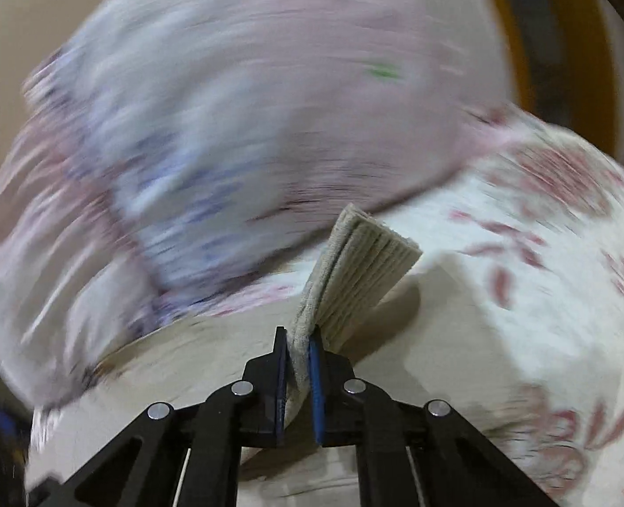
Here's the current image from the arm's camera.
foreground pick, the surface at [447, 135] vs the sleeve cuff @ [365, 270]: The sleeve cuff @ [365, 270].
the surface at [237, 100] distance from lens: 189 millimeters.
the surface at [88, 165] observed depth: 219 millimeters.
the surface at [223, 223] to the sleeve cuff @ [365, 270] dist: 170 millimeters.
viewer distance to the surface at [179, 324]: 254 millimeters.
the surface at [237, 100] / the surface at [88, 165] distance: 196 millimeters.
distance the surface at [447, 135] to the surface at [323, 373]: 266 millimeters.
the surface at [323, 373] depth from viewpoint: 83 millimeters.
